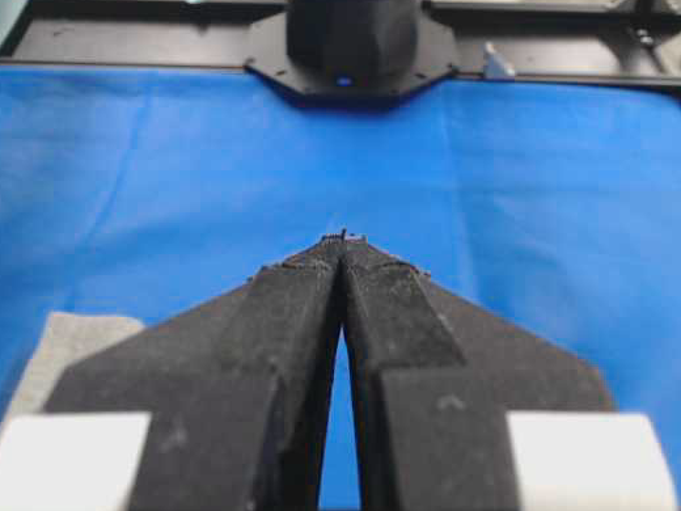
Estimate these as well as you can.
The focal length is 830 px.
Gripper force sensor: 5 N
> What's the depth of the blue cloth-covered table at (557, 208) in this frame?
About 0.653 meters
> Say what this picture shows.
It shows a robot gripper's dark fingers, nearly closed, above a blue-covered work surface with a black mounted device at the far edge.
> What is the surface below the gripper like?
It is a flat surface covered with a bright blue, cloth-like sheet.
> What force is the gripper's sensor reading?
5 N
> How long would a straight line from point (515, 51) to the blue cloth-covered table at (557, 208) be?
About 0.300 meters
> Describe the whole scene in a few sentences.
A pair of dark gripper fingers with white patches reaches in from the bottom of the view, over a surface covered in bright blue material. A piece of beige or grey cloth-like material lies at the lower left. At the top, a black cylindrical piece of equipment on a wide base stands against a dark frame.
